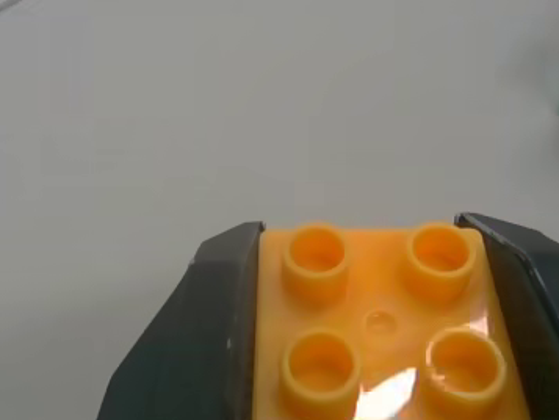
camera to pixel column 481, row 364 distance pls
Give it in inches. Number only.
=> 2.8
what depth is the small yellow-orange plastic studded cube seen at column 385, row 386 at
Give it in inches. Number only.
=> 2.9
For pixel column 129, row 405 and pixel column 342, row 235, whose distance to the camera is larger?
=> pixel column 342, row 235
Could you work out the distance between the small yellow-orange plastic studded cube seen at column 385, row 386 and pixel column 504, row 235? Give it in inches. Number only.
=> 1.1
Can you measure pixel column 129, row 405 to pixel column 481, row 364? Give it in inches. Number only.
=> 1.6
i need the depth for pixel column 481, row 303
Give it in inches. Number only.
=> 3.1
